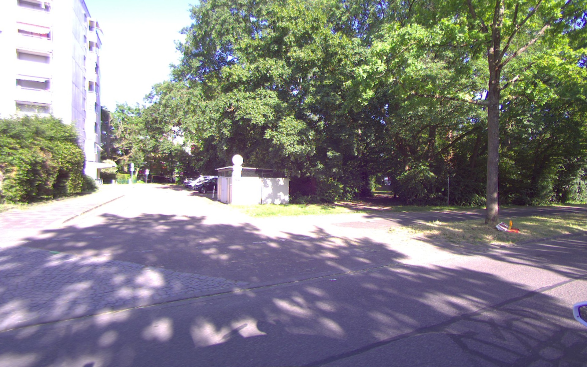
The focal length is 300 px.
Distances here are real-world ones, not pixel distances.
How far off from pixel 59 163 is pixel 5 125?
444 centimetres

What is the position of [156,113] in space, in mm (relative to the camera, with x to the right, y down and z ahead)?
(-24553, -12154, 52892)

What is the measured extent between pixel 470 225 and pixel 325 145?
8916 millimetres

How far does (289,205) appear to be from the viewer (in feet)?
52.0

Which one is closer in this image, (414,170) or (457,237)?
(457,237)

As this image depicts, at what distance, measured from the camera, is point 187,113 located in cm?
2807

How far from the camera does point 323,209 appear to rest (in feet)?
47.1

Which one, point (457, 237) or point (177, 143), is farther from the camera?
point (177, 143)

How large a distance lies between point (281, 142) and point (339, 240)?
8405 millimetres

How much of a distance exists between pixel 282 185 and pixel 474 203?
42.7 feet

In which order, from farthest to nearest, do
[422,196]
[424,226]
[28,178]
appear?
[422,196], [28,178], [424,226]

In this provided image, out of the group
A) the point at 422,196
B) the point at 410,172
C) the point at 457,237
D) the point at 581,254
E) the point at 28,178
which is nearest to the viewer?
the point at 581,254

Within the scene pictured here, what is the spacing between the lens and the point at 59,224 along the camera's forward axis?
8510 mm

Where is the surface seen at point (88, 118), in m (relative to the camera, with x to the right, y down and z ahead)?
(-29.79, -9.33, 43.26)

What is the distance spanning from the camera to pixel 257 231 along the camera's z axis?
8600 mm

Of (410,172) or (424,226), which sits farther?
(410,172)

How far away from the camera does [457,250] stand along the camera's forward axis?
24.4 feet

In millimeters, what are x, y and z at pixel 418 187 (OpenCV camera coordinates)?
(8702, 91, 21328)

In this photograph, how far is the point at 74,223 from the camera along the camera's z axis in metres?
8.65

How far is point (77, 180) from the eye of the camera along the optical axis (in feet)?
62.0

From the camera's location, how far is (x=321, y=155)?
1846 cm

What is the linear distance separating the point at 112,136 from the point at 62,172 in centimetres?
6433

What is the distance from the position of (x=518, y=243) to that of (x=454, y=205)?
427 inches
